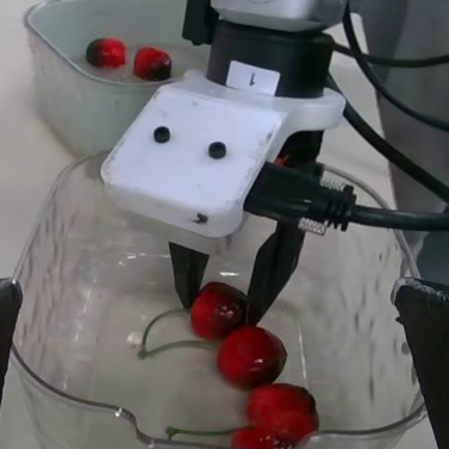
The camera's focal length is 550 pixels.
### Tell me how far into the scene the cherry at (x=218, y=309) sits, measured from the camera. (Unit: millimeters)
Roughly 271 mm.

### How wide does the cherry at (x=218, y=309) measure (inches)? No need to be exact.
Maybe 1 in.

